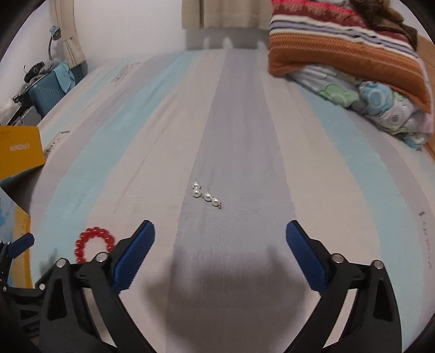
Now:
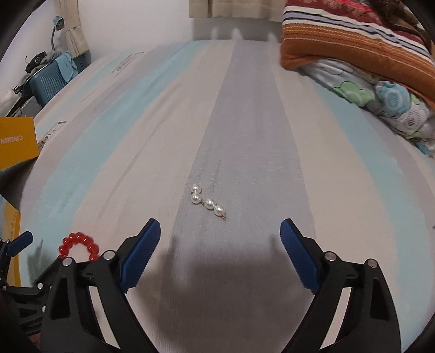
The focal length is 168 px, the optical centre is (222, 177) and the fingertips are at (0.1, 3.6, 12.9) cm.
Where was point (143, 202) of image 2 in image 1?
[152, 200]
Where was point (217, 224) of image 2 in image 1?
[215, 213]
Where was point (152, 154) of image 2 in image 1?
[157, 158]
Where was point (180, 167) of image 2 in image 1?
[182, 168]
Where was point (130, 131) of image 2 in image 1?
[135, 139]
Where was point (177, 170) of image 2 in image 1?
[179, 171]
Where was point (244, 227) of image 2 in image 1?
[236, 214]
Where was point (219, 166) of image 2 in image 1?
[214, 166]
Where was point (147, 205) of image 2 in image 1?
[155, 202]
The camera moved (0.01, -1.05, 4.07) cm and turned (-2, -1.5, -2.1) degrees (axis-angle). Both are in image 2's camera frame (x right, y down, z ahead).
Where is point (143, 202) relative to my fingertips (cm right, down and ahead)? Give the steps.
Same point in image 1: (152, 200)
Lens distortion: too large to triangulate
Depth by eye ~ 17.5 cm
Right of the camera ~ -8.9 cm
Down from the camera ~ 2.9 cm
Offset = (right, down, depth) - fingertips = (-8.9, 2.9, 17.5) - (0.1, 3.6, 12.9) = (-9.0, -0.7, 4.6) cm
Between the fingers? no
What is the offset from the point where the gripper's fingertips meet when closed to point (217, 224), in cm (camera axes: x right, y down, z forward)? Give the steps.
Same point in image 1: (215, 213)
Lens distortion: too large to triangulate
Depth by eye ~ 16.2 cm
Right of the camera ~ -0.4 cm
Down from the camera ~ 4.7 cm
Offset = (right, down, depth) - fingertips = (-0.4, 4.7, 16.2) - (0.1, 3.6, 12.9) = (-0.5, 1.1, 3.3) cm
Between the fingers? no
